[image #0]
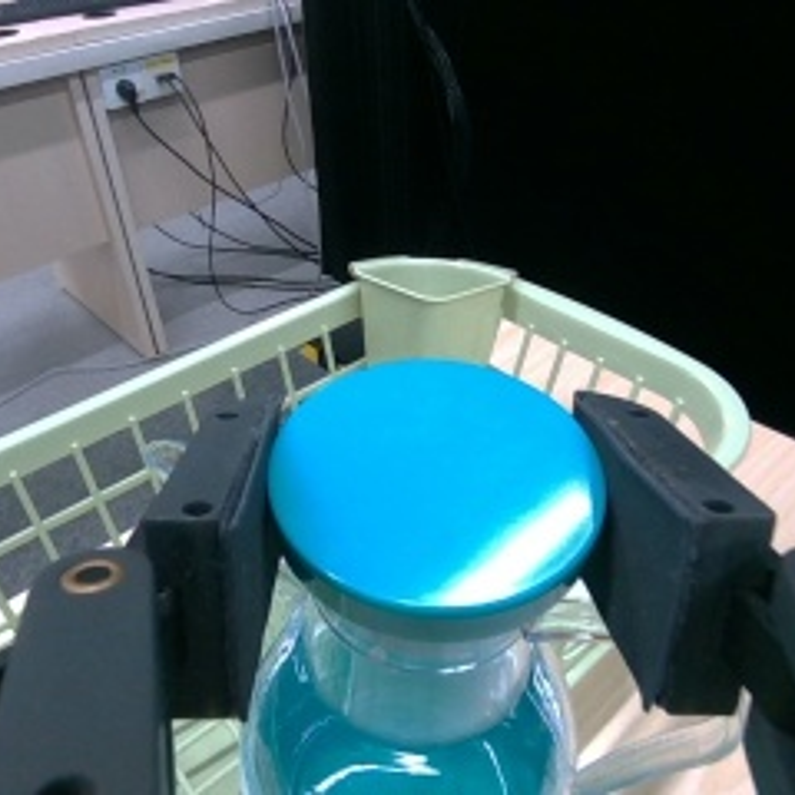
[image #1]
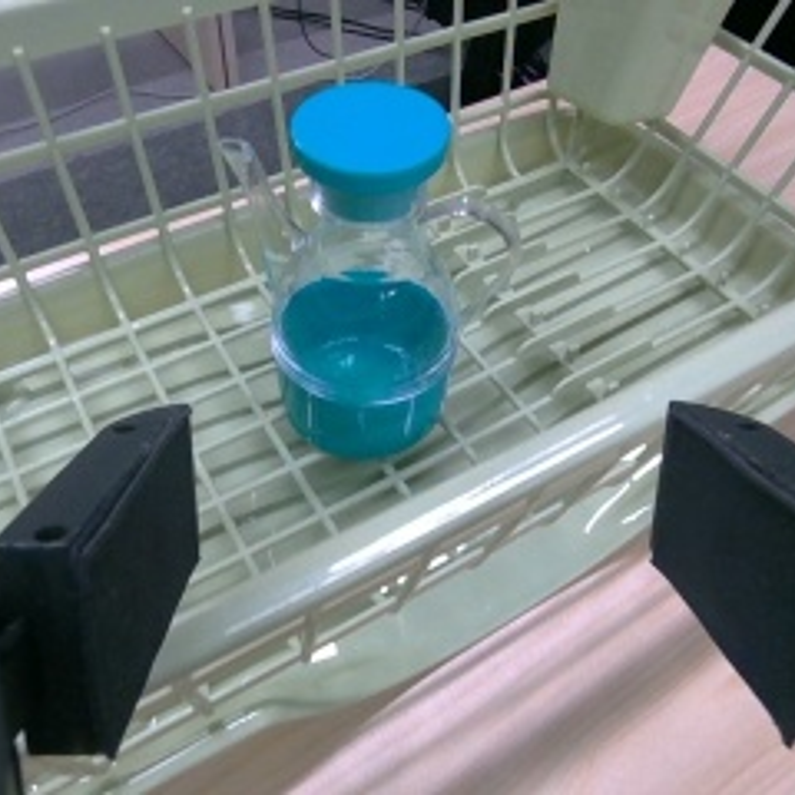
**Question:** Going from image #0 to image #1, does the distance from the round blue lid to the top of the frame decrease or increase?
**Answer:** decrease

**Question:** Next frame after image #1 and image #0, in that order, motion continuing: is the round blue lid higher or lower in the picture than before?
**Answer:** lower

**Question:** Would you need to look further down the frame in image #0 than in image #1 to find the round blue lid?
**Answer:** yes

